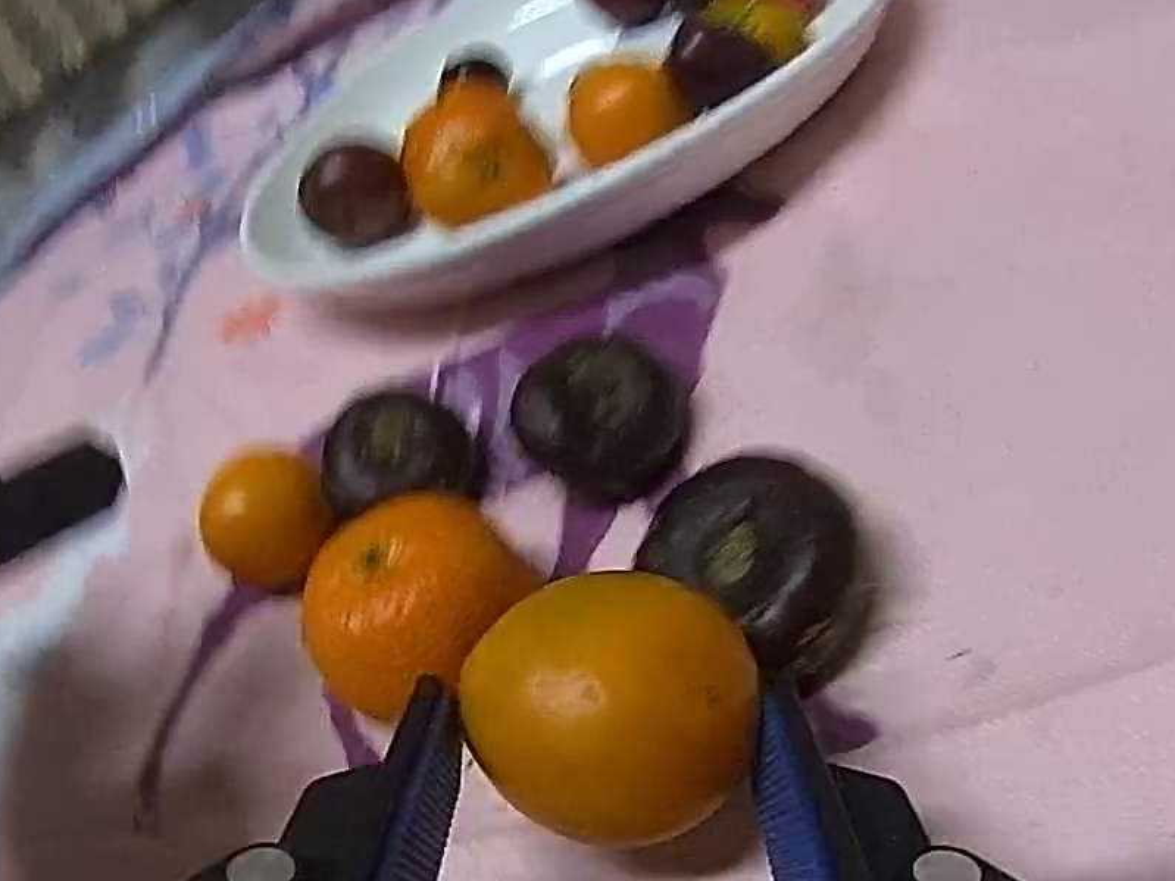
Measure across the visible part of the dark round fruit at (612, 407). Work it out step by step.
Physical size ≈ 3.2 cm
Endpoints: (549, 471), (658, 362)
Size in the image = √((658 - 549)² + (471 - 362)²) = 154 px
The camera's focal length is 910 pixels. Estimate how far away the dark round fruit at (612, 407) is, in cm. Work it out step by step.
Distance = focal length · physical size / size in the image = 910 · 3.2 / 154 = 18.9 cm
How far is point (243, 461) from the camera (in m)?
0.213
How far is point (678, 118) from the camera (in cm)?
23.0
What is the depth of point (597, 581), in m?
0.121
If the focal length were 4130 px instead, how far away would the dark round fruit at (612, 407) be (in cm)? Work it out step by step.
Distance = focal length · physical size / size in the image = 4130 · 3.2 / 154 = 85.8 cm
